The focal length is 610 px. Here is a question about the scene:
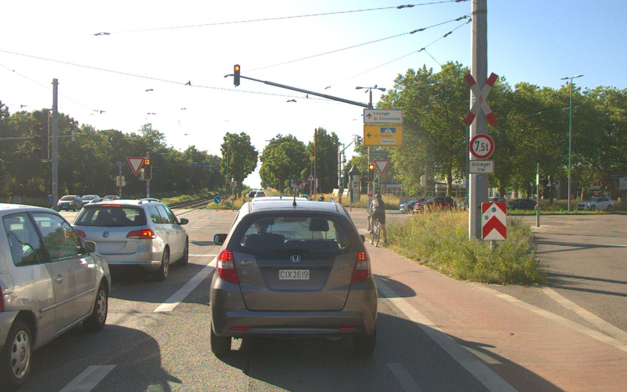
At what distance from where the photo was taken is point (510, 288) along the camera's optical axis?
36.9 ft

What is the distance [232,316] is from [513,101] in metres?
80.1

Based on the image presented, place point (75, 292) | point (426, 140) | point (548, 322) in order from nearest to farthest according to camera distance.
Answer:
point (75, 292)
point (548, 322)
point (426, 140)

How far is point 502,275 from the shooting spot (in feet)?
40.0

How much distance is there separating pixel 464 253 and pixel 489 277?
1019mm

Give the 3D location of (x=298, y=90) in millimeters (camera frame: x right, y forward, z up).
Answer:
(-715, 28338, 4646)

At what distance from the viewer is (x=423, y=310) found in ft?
28.9

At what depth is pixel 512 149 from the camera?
76.3 meters

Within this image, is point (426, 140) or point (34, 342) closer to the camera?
point (34, 342)

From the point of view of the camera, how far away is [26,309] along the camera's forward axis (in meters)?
4.89

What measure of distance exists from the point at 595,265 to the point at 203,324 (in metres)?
11.7

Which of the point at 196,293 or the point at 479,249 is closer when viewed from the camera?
the point at 196,293

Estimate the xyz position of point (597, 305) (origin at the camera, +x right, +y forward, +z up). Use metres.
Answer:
(4.40, 9.58, -1.61)

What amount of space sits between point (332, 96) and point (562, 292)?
19755 mm

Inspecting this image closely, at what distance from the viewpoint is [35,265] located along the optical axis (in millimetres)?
5247

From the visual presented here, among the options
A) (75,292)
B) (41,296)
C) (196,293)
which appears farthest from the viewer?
(196,293)

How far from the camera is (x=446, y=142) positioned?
76.9 metres

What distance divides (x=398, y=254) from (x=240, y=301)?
41.0 ft

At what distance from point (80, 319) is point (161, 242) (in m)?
4.72

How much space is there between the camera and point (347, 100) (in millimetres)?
29636

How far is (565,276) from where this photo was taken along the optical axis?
521 inches

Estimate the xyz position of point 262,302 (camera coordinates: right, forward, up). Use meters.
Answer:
(-0.47, 5.68, -0.94)

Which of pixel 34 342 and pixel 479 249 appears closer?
pixel 34 342
